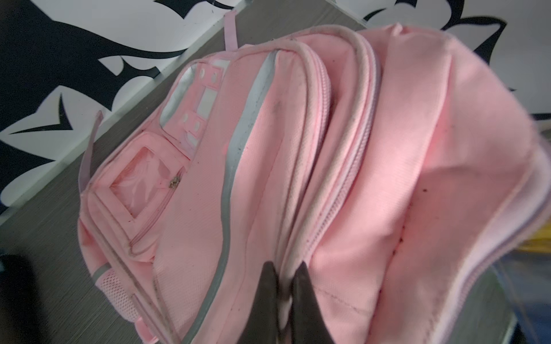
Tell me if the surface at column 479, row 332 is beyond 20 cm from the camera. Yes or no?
yes
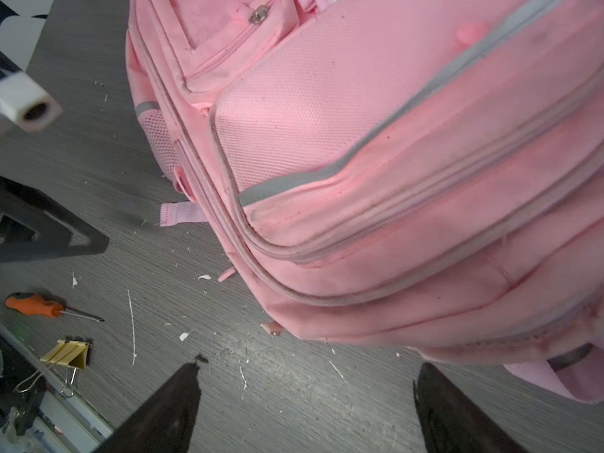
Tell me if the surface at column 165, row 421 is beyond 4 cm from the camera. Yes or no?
yes
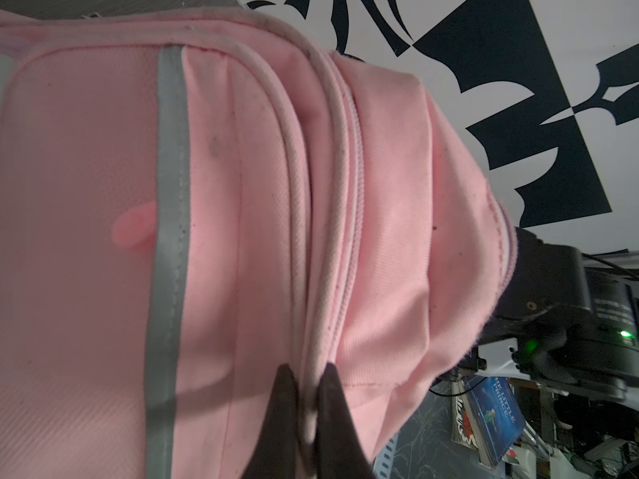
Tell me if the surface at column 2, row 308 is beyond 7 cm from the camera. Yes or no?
yes
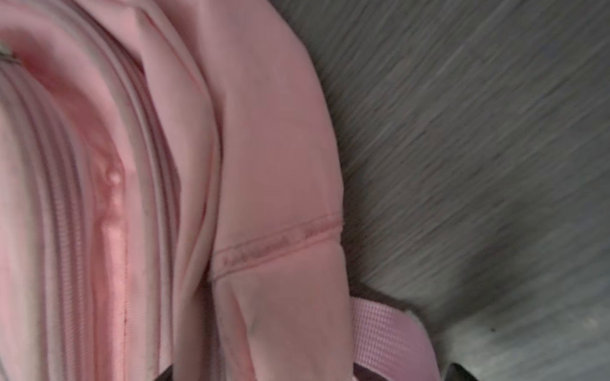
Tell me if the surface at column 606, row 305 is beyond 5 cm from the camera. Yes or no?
yes
